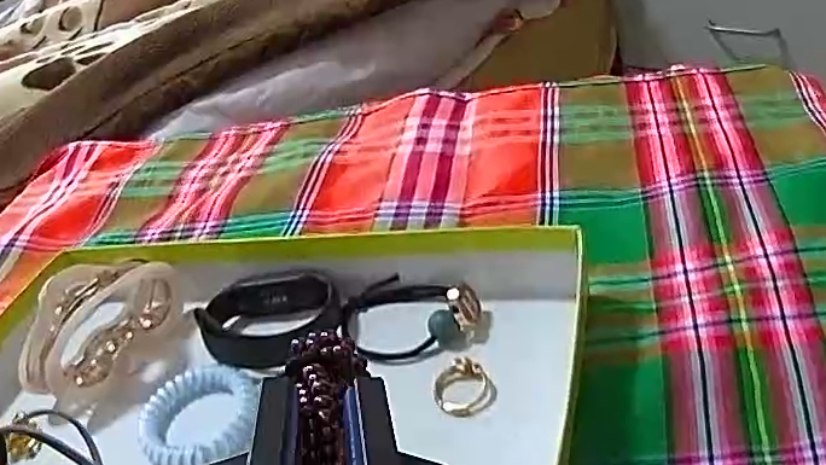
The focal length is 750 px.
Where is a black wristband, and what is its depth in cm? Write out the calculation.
Pixel: (289, 290)
Edges: (208, 350), (336, 286)
Size in pixels = sqrt((336 - 208)^2 + (350 - 286)^2) = 143 px
Actual size ≈ 6.4 cm
Depth = focal length * actual size / size in pixels = 750 * 6.4 / 143 = 33.6 cm
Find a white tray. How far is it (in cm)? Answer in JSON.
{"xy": [510, 453], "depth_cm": 24.3}
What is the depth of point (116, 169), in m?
0.546
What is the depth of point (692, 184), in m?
0.331
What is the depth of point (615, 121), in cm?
39.9
